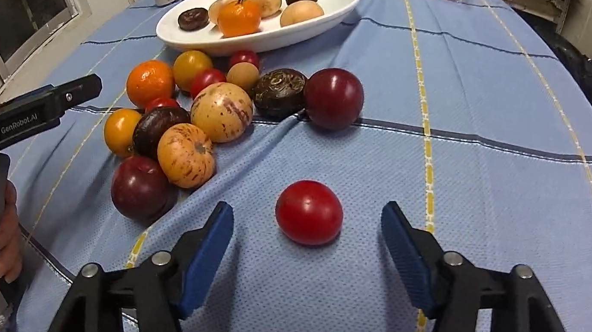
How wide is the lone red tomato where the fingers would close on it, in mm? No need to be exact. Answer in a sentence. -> The real-world width of the lone red tomato is close to 32 millimeters.
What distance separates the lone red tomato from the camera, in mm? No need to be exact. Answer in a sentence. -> The distance between the lens and the lone red tomato is 116 millimeters.
